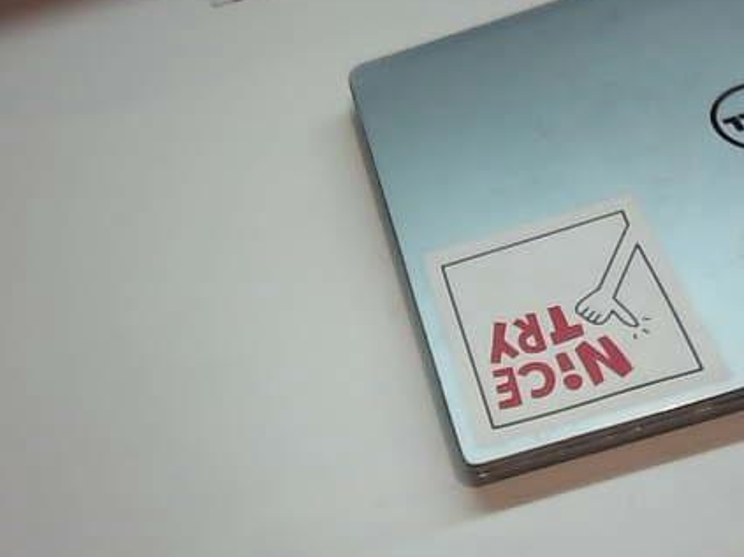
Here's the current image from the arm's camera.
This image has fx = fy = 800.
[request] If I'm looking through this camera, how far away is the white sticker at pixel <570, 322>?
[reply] 11.7 inches
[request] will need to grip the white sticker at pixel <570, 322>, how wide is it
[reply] 3.4 inches
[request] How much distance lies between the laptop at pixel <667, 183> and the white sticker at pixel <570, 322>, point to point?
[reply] 3.0 inches
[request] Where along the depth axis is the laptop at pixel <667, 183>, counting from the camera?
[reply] 12.7 inches
